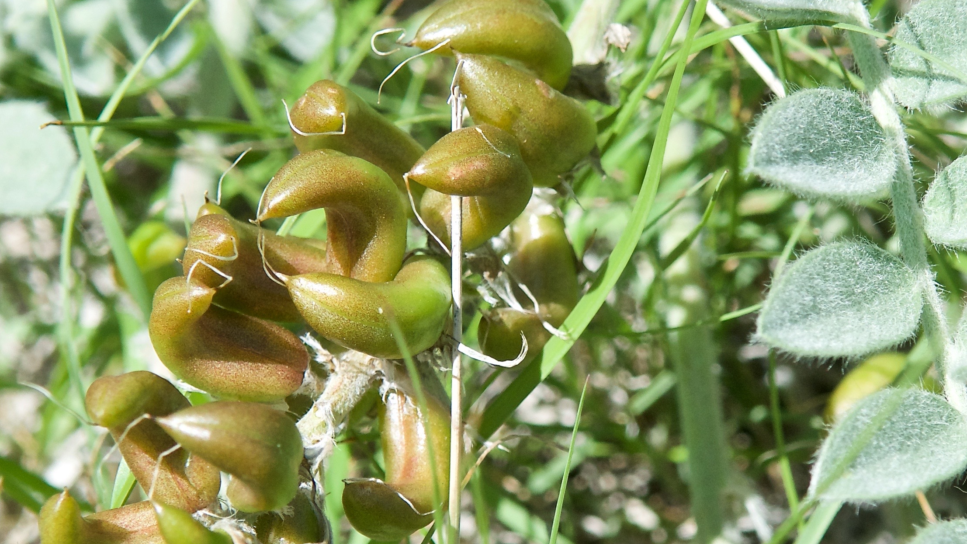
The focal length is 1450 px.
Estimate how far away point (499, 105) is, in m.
0.163
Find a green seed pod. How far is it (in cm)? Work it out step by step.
Pixel: (404, 464)
Edge pixels: (380, 538), (430, 382)
Span in pixels = √((430 - 380)² + (538 - 382)²) = 164 px
Actual span ≈ 1.8 cm
Distance from the camera = focal length × actual span / span in pixels = 1450 × 1.8 / 164 = 15.9 cm
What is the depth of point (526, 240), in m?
0.177
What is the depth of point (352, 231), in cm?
15.6
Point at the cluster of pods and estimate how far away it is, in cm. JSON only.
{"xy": [334, 306], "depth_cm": 14.5}
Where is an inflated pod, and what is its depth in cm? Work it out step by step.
Pixel: (377, 307)
Edge pixels: (295, 306), (450, 306)
Span in pixels = 450 - 295 = 155 px
Actual span ≈ 1.6 cm
Distance from the camera = focal length × actual span / span in pixels = 1450 × 1.6 / 155 = 15.0 cm
